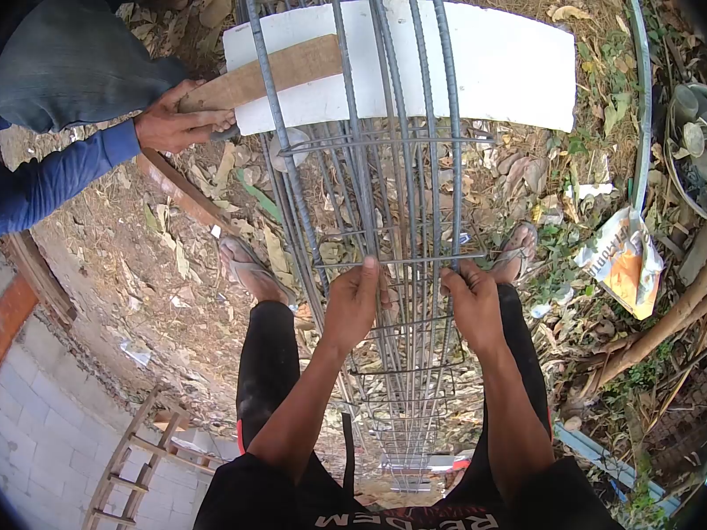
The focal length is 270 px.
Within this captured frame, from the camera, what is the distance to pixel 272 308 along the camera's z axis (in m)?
0.666

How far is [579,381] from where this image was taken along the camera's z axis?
0.750 m

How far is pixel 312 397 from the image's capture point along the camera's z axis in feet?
1.039

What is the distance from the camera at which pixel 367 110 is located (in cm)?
36.9

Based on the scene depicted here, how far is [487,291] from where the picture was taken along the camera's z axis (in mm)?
312

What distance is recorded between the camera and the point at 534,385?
1.173 ft

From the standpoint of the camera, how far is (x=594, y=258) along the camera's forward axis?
543 mm

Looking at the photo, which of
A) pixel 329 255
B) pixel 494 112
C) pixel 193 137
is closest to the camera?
pixel 193 137

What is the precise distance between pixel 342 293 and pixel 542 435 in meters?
0.337

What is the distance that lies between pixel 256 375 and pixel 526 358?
0.497m

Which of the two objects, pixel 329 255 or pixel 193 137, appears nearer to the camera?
pixel 193 137

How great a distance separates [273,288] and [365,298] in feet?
1.447

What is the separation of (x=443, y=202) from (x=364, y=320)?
1.197 ft

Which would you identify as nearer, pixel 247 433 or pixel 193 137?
pixel 193 137

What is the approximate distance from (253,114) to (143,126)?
180mm

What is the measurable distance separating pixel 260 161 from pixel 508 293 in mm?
629

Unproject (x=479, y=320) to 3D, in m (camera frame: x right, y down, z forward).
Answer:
(0.151, 0.067, 0.299)

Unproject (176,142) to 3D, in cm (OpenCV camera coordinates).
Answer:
(-25.3, -17.4, 30.0)

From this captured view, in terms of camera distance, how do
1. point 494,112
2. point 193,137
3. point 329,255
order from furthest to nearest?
point 329,255 → point 494,112 → point 193,137

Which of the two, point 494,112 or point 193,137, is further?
point 494,112

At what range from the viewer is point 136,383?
1563 millimetres

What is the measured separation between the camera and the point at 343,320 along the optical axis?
337mm

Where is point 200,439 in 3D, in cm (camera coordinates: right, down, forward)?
(-147.8, 169.7, 192.6)
